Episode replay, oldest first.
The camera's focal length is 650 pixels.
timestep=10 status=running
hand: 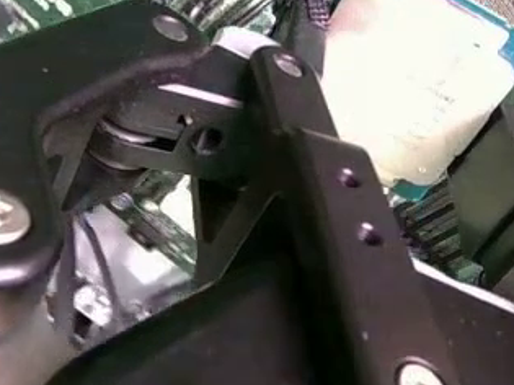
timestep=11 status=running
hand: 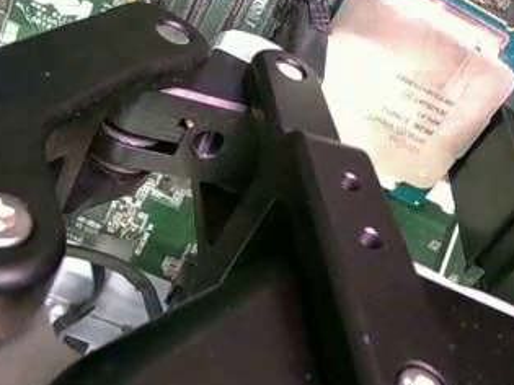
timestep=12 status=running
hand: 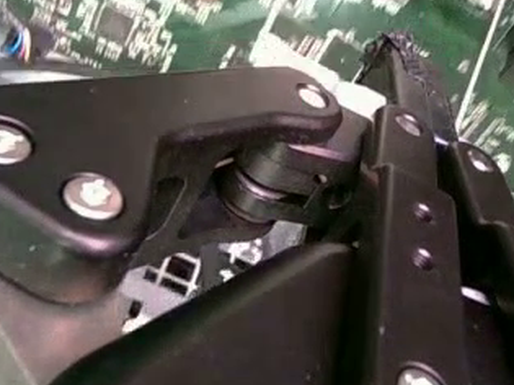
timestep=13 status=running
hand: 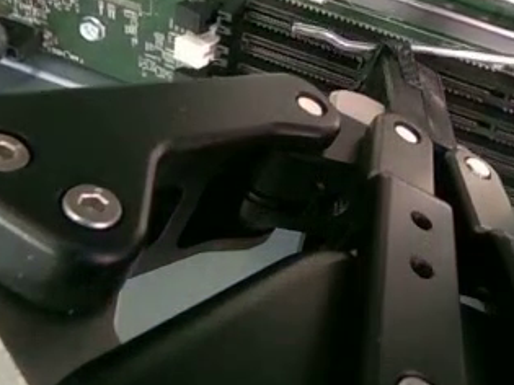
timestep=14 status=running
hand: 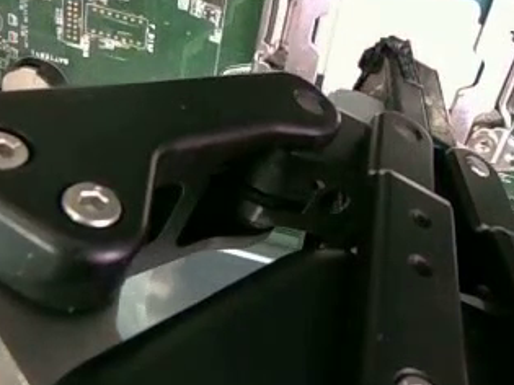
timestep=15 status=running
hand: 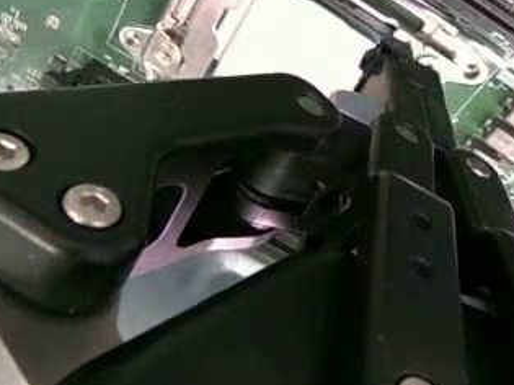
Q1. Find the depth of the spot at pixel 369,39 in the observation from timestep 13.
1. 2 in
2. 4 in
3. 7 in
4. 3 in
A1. 3

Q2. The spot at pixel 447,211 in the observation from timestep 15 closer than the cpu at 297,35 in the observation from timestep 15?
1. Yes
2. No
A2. 1

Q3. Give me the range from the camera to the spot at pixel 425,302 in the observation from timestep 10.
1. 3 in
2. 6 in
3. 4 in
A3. 1

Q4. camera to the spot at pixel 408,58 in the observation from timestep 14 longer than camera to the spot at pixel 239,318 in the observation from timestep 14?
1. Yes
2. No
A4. 1

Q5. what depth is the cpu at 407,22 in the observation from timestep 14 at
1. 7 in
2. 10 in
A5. 1

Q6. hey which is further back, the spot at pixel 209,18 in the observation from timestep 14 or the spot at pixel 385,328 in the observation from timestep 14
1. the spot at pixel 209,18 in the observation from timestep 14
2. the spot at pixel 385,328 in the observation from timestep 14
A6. 1

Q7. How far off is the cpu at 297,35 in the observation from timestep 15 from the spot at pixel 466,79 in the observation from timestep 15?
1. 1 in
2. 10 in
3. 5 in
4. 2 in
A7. 4

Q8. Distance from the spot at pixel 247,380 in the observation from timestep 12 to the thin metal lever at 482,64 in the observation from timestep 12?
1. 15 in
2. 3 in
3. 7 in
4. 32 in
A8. 3

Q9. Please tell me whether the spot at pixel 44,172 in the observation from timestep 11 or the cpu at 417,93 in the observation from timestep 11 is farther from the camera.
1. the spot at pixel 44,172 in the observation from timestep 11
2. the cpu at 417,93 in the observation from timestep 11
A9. 2

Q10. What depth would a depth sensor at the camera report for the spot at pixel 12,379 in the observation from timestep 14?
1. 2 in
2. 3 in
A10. 2

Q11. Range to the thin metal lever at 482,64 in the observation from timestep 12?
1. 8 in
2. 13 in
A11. 1

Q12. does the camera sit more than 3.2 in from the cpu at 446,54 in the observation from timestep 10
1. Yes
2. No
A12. 1

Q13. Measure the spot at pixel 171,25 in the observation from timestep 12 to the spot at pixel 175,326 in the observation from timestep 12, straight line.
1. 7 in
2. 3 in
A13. 1

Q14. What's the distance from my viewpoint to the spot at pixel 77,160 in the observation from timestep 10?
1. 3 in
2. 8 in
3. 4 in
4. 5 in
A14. 3

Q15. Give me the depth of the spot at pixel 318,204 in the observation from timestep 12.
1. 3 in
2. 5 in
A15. 2

